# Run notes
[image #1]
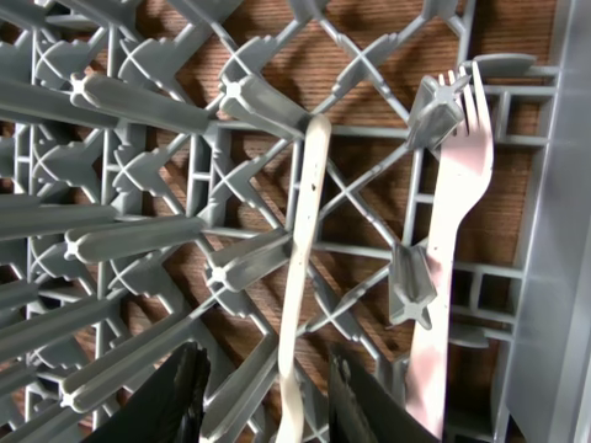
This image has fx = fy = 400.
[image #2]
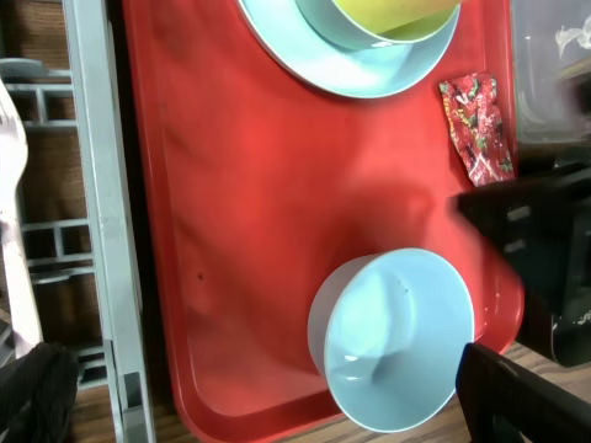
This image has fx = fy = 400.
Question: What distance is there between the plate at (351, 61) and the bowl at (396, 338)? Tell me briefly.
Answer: Around 207 mm.

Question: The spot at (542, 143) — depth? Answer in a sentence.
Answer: I'd estimate 373 mm.

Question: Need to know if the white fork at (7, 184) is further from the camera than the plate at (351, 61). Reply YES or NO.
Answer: NO

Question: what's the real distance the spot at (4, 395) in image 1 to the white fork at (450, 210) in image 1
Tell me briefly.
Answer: Roughly 257 mm in a straight line.

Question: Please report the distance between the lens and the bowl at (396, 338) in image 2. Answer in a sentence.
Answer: It's about 310 mm away.

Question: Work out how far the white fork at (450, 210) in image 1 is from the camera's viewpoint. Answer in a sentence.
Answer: The camera is 149 mm from the white fork at (450, 210) in image 1.

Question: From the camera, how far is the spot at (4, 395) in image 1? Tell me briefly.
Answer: About 217 mm from the camera.

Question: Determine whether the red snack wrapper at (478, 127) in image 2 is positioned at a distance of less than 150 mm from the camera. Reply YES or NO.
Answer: NO

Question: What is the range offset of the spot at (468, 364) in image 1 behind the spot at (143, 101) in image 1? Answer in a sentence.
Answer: Depth difference is 44 mm.

